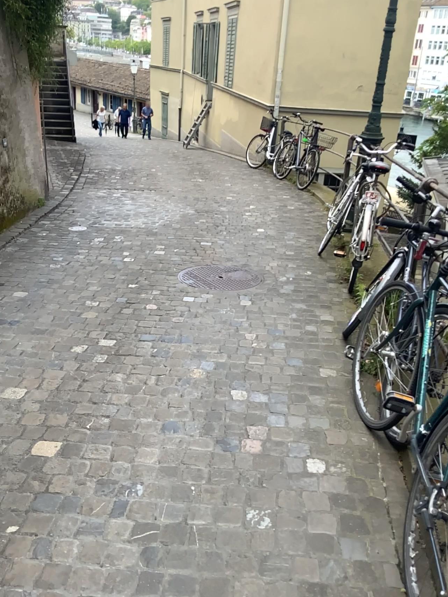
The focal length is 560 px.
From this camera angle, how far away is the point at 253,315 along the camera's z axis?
382 centimetres

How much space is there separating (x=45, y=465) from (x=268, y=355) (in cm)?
145

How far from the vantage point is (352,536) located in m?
1.94

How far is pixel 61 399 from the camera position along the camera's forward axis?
270 centimetres

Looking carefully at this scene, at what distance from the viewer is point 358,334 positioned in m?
2.90

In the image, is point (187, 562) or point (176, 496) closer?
point (187, 562)

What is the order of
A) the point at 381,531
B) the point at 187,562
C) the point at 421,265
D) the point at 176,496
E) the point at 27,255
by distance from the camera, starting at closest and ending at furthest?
the point at 187,562, the point at 381,531, the point at 176,496, the point at 421,265, the point at 27,255

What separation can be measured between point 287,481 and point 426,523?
2.17 ft

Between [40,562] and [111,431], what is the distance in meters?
0.74

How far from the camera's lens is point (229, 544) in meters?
1.89

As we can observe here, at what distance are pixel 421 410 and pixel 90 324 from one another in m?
2.20

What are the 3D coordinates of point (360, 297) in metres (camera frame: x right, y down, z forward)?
(0.99, -0.01, 4.02)

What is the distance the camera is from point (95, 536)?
6.25 ft

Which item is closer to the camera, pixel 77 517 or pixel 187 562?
pixel 187 562

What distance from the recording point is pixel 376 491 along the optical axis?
2161 mm

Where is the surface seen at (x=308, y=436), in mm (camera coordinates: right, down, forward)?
(375, 616, 2496)

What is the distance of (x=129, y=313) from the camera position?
3752 mm

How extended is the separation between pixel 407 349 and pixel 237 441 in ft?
2.89

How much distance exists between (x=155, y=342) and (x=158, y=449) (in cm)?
106

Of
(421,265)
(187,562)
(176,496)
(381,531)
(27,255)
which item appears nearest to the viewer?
(187,562)

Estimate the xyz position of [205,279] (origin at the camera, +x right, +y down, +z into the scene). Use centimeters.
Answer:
(-15, -16, 453)

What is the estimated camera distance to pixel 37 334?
3.39 m
